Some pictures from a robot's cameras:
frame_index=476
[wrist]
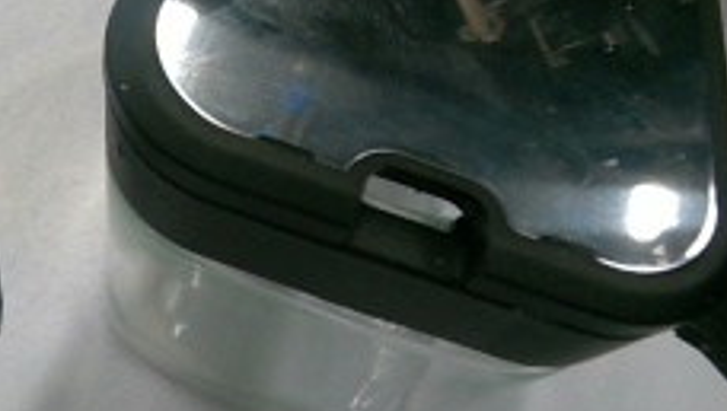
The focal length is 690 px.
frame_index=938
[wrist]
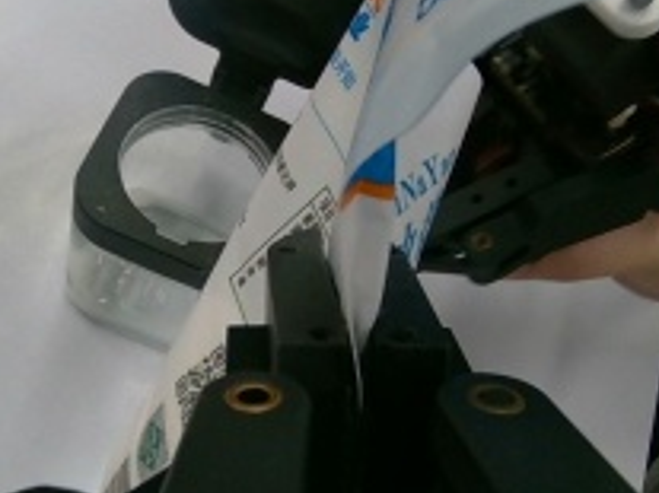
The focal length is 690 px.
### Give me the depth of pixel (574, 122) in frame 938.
~18.5 cm

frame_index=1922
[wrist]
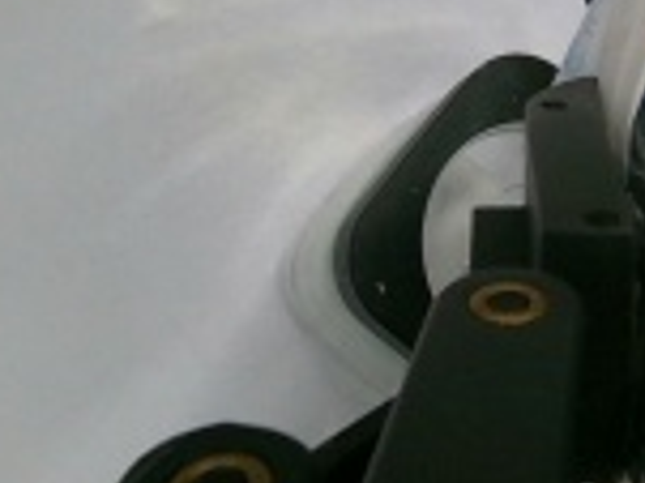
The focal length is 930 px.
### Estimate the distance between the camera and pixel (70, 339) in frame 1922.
~26.2 cm

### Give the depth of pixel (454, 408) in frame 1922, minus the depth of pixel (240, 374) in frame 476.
-7.8 cm

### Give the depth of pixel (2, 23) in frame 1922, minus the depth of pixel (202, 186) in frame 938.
-6.8 cm

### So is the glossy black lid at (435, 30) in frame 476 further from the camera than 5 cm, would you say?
yes

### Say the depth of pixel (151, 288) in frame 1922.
~26.8 cm

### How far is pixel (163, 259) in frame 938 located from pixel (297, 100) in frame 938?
~18.9 cm

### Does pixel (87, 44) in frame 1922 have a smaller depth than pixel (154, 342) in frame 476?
no

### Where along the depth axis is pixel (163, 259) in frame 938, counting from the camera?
~22.0 cm

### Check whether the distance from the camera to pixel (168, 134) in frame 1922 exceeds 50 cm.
no

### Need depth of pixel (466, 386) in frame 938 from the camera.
~7.8 cm

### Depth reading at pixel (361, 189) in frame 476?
~7.4 cm

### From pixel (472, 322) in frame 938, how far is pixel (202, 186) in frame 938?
~15.1 cm

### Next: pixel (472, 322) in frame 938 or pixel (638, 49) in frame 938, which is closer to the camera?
pixel (638, 49) in frame 938

